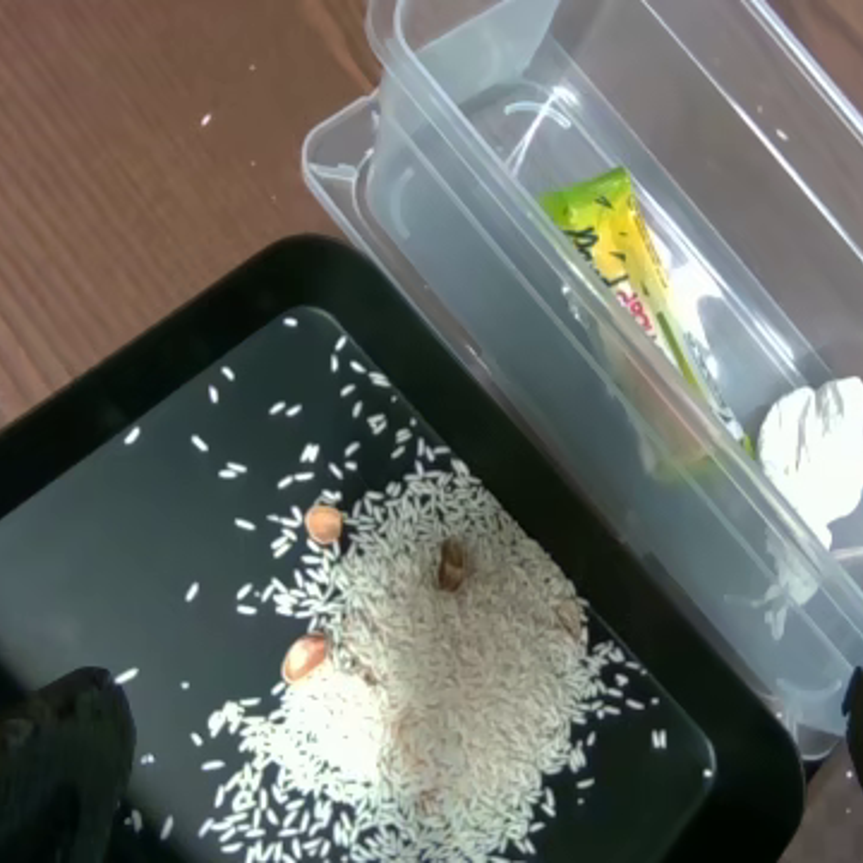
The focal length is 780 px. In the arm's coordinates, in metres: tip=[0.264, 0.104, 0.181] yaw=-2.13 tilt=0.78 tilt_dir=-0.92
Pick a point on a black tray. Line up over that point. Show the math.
Black tray: pixel (70, 523)
Where the gripper would land: (300, 669)
Gap right in the picture ≈ -0.079 m
Gap up in the picture ≈ 0.047 m
Picture right, in the arm's axes = (cos(yaw), sin(yaw)) = (cos(-2.13), sin(-2.13)) = (-0.531, -0.848)
Picture up, in the arm's axes = (-sin(yaw), cos(yaw)) = (0.848, -0.531)
Move = gap right × picture right + gap up × picture up = -0.079 × (-0.531, -0.848) + 0.047 × (0.848, -0.531) = (0.082, 0.042) m
Target = tip + move = (0.264, 0.104) + (0.082, 0.042) = (0.346, 0.146) m
Length of the move = √(0.082² + 0.042²) = 0.092 m
Already lined up (within 0.02 m)? 0.092 ≥ 0.02, so no
